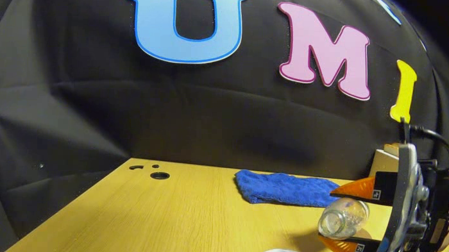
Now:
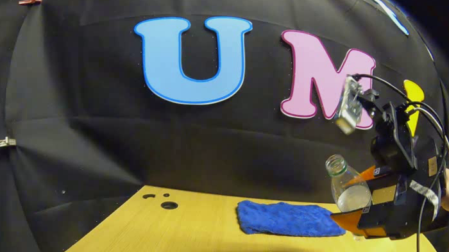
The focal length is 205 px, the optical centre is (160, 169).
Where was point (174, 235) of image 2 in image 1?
[167, 206]
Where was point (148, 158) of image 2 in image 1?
[135, 128]
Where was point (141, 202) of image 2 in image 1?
[127, 173]
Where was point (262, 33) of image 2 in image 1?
[258, 2]
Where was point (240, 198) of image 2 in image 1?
[237, 169]
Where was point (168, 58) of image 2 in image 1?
[162, 19]
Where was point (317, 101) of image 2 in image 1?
[316, 68]
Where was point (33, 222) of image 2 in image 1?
[8, 201]
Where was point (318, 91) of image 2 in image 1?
[316, 58]
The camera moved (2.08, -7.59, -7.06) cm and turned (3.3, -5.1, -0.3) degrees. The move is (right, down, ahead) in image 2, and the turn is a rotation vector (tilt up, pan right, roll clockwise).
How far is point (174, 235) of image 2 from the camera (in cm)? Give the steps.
In image 1: (167, 206)
Lens distortion: too large to triangulate
Estimated depth: about 49.4 cm
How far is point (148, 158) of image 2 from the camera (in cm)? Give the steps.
In image 1: (135, 128)
Lens distortion: too large to triangulate
Estimated depth: about 70.8 cm
